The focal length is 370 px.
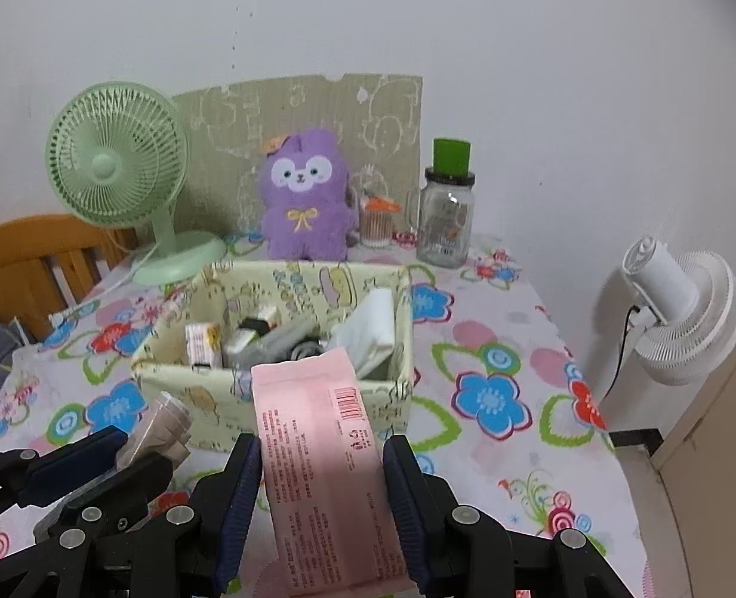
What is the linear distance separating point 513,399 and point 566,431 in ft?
0.202

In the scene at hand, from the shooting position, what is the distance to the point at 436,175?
478mm

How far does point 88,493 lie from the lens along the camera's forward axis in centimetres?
8.1

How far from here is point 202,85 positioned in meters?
0.502

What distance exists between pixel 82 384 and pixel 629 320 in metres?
0.858

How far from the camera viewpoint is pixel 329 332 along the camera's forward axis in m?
0.350

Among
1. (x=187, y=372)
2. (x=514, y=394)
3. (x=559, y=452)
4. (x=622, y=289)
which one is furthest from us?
(x=622, y=289)

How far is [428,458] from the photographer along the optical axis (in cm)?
26.9

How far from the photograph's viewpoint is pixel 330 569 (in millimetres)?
86

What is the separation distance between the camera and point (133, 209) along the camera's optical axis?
40.9cm

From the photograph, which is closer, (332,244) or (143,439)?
(143,439)

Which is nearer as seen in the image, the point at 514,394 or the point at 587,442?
the point at 587,442

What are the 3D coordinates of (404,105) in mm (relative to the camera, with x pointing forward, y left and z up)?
(539, -67, 316)

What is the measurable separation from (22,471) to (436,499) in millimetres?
141

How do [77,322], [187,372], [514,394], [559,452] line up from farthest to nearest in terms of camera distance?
[77,322] > [514,394] > [559,452] > [187,372]

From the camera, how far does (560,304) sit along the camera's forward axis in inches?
28.67

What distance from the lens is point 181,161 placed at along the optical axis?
40.7cm

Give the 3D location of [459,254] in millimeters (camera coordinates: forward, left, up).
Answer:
(521, -132, 66)

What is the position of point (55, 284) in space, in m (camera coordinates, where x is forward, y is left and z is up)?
(0.676, 0.770, 0.069)

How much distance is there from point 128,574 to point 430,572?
0.212ft

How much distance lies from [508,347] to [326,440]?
327 mm

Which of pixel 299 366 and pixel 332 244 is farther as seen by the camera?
pixel 332 244

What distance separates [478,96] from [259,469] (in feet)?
2.023
